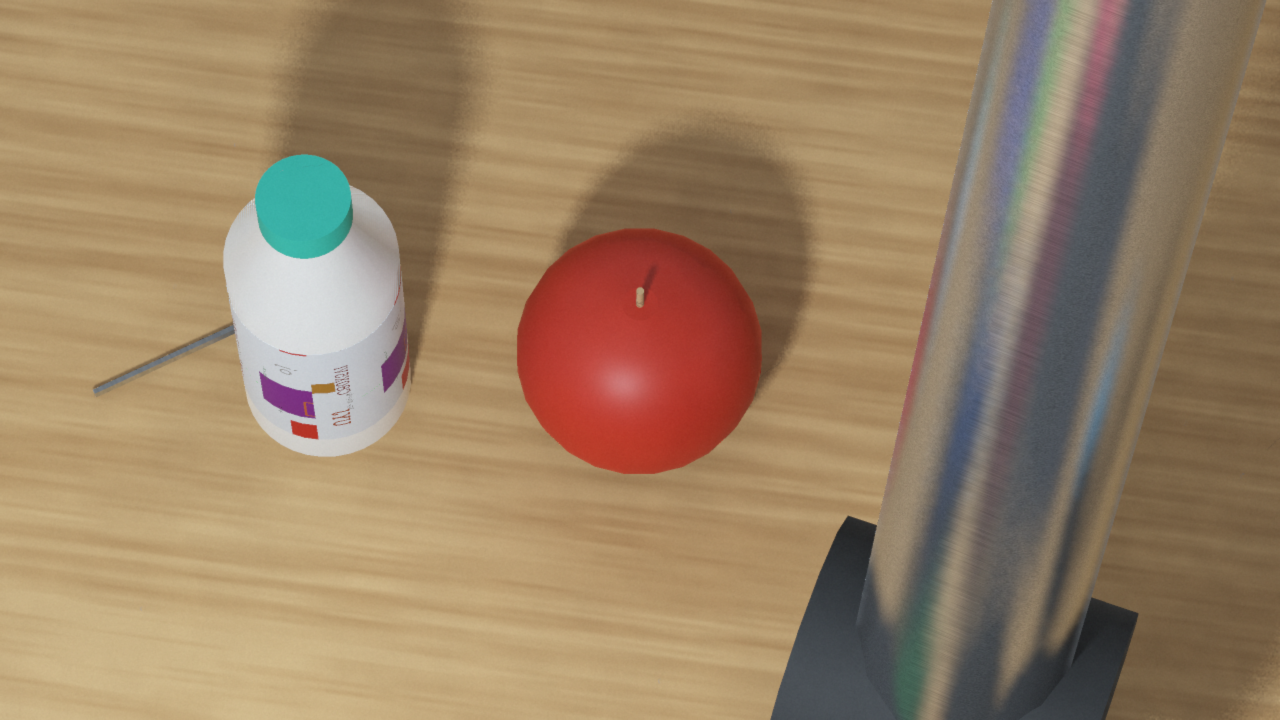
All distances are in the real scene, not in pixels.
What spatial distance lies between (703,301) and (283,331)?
0.456 ft

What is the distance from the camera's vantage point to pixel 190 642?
5.066ft

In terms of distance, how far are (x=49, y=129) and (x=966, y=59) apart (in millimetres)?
321

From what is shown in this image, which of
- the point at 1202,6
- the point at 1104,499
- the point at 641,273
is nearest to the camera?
the point at 1202,6

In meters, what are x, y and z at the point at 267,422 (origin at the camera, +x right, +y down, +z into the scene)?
(-0.125, 0.021, 1.563)

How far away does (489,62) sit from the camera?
1.632m

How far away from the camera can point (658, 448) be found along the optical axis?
4.993ft

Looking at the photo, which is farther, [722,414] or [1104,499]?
[722,414]

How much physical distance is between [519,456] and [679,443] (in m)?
0.073

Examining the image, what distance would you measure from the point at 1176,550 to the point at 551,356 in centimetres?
22.2

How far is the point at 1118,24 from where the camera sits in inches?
43.41

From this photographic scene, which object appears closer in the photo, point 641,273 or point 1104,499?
point 1104,499

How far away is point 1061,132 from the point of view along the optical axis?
1141mm

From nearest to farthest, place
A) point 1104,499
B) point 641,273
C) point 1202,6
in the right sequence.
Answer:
1. point 1202,6
2. point 1104,499
3. point 641,273

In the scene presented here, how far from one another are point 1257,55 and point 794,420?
0.707 ft

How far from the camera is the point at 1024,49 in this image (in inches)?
44.50

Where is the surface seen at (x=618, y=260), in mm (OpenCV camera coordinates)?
(-7, -32, 1522)

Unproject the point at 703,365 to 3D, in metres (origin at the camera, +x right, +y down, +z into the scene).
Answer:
(0.021, 0.002, 1.513)

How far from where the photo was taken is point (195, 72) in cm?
163.0

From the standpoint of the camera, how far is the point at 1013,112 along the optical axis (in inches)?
45.23

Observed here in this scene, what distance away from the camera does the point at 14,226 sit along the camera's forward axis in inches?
63.20

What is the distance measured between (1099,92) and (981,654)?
253 mm

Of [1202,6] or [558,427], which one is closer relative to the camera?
[1202,6]
